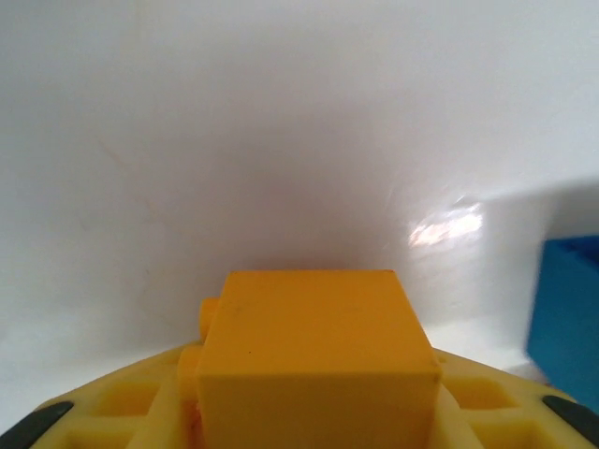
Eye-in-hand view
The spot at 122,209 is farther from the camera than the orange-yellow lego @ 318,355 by 1 inch.
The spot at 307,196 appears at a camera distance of 3 inches.
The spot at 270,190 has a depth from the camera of 3 inches.
